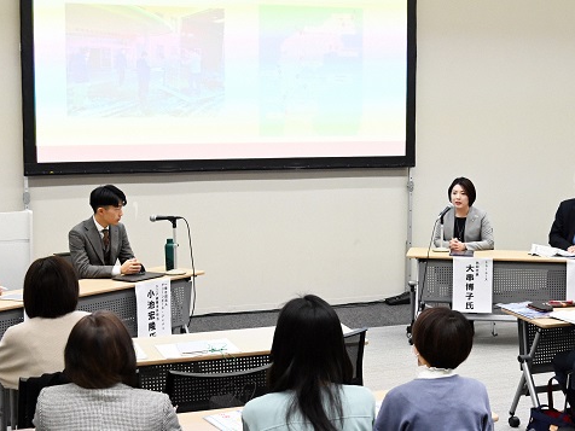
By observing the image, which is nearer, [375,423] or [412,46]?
[375,423]

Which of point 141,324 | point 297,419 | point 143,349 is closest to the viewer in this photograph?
point 297,419

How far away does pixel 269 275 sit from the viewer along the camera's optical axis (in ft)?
27.5

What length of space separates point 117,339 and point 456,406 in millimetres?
1010

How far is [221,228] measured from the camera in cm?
815

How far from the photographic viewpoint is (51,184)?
7610 mm

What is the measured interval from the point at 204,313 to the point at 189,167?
123 cm

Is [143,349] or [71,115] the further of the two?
[71,115]

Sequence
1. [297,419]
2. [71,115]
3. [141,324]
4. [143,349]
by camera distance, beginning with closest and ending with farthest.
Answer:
[297,419] → [143,349] → [141,324] → [71,115]

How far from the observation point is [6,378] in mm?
4022

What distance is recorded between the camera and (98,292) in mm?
5846

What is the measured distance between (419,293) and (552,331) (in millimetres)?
1845

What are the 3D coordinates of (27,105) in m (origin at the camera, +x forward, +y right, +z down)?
(7.41, -1.93, -0.82)

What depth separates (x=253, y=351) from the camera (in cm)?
451

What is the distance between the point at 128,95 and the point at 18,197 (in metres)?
1.15

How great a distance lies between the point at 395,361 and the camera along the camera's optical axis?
6803 millimetres

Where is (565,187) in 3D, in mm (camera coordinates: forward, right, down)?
(9183, 2616, -261)

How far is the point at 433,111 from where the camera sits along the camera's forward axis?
28.5 ft

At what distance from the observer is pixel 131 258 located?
6571 mm

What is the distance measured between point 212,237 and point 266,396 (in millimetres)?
5365

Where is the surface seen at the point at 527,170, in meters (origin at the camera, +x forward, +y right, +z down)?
(9.05, 2.22, -0.41)

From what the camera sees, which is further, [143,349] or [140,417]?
[143,349]

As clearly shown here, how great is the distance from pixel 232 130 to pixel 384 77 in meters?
1.44
